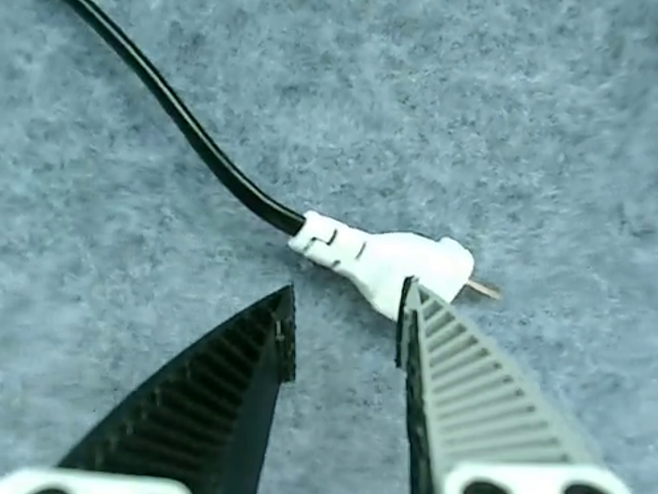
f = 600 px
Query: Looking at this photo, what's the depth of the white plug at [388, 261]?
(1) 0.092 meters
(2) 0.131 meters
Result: 2
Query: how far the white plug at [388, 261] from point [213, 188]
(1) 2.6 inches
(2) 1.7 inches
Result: 2
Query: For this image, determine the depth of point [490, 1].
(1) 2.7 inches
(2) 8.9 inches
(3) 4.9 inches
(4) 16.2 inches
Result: 3
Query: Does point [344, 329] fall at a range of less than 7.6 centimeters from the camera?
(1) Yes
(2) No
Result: 2
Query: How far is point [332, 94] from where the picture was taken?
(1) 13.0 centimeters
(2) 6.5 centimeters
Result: 1
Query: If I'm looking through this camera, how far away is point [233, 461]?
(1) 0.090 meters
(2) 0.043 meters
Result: 1
